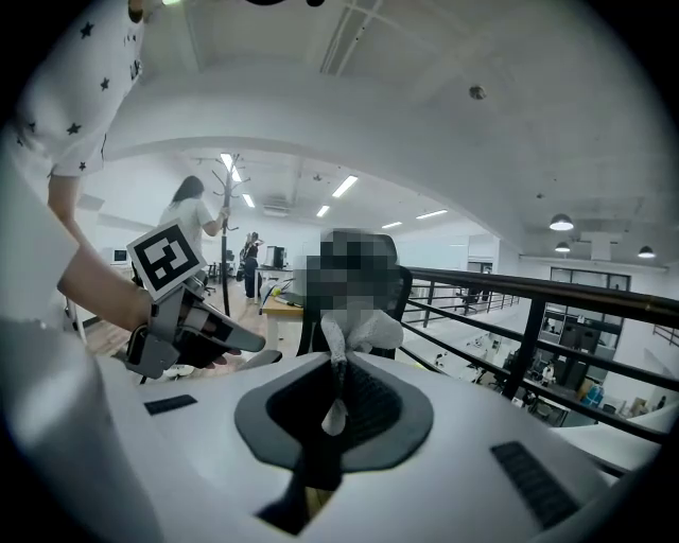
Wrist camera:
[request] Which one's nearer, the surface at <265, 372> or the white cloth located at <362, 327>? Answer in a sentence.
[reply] The nearer one is the surface at <265, 372>.
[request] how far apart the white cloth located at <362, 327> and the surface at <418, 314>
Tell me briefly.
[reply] Roughly 2.78 m.
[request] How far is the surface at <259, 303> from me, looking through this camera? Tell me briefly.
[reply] Looks like 3.21 m.
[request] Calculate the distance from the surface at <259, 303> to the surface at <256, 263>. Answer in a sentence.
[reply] It comes to 0.91 m.
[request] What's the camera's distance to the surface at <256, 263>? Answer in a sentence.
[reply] It's about 3.35 m away.
